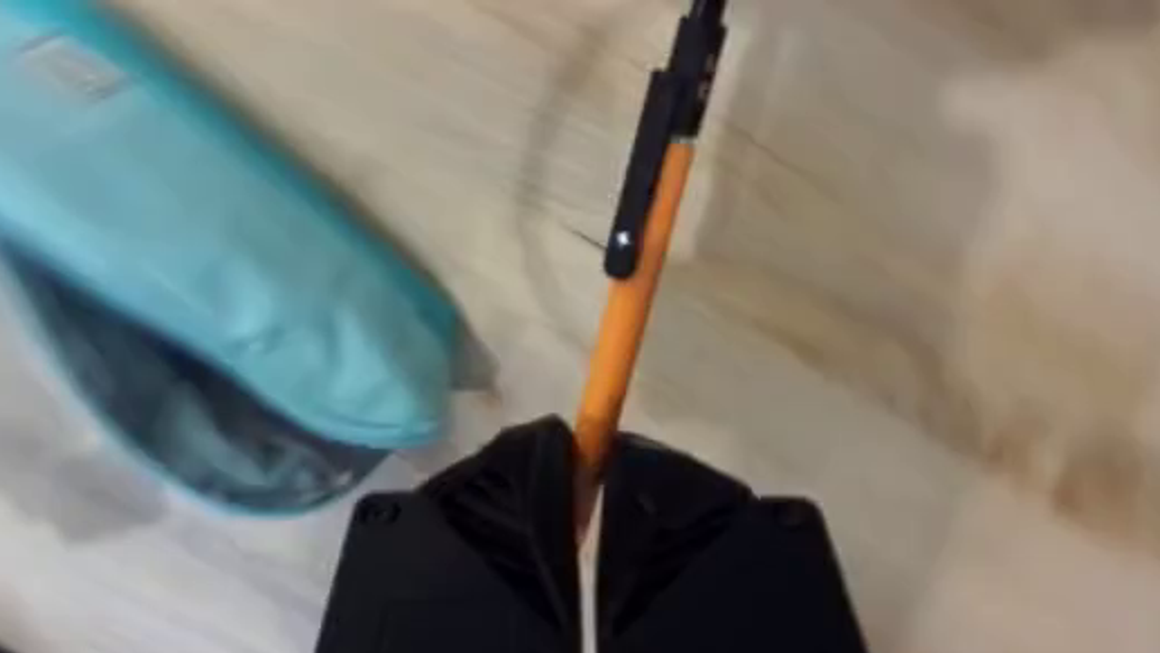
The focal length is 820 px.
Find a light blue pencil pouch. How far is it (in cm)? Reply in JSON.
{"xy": [245, 328], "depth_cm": 28.8}
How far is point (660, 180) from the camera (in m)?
0.177
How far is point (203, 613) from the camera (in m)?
0.441
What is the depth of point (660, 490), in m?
0.173
